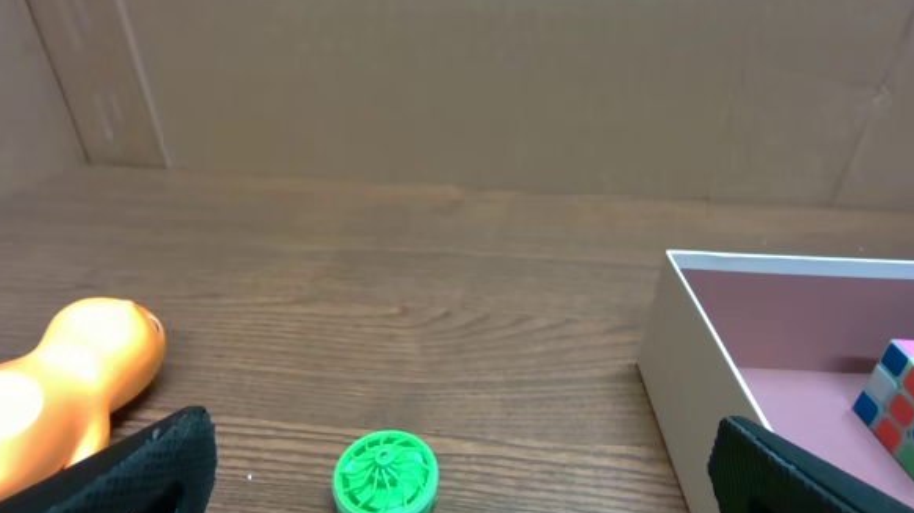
Sideways adjustment for the colour-tiled puzzle cube? Use cm. Answer: right by 24.7cm
What forward advance puts the fingertips level with the green disc? Use cm. Answer: 9.9cm
What is the forward (approach-axis) distance from the jaw tips to the colour-tiled puzzle cube? Use cm. Answer: 14.5cm
To line the hand up with the green disc, how far left or right, and how far up or down? Use cm. Answer: left by 3.8cm; down by 13.1cm
